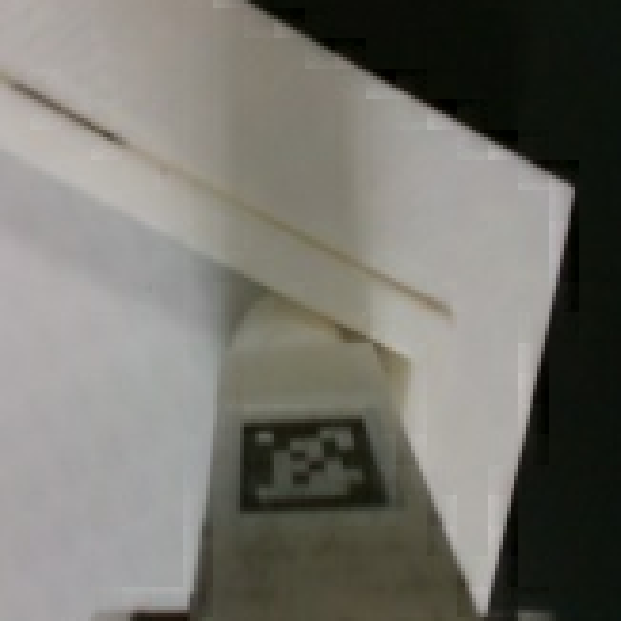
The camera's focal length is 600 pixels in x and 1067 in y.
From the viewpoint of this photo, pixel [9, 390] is 5.5 inches away.
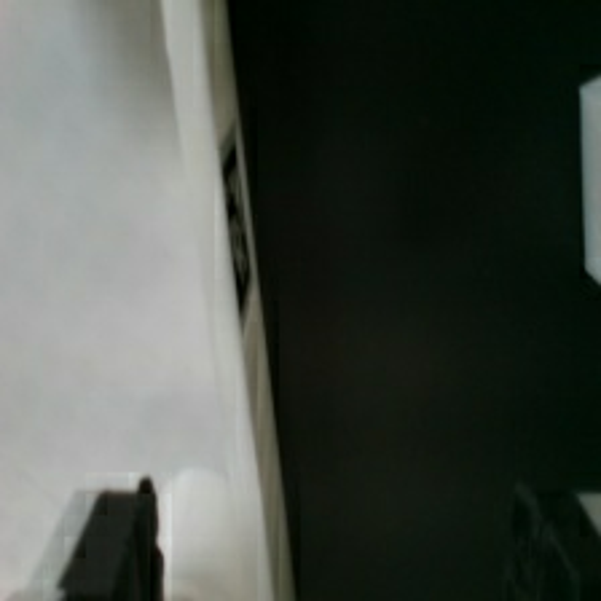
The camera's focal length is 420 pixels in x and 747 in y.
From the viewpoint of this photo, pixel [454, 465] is 4.8 inches away.
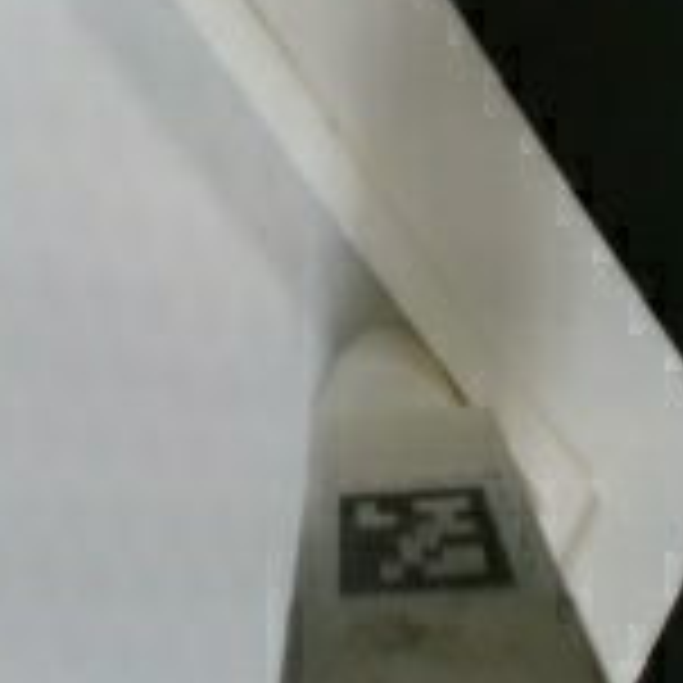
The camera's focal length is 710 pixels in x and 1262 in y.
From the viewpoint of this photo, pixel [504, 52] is 5.6 inches away.
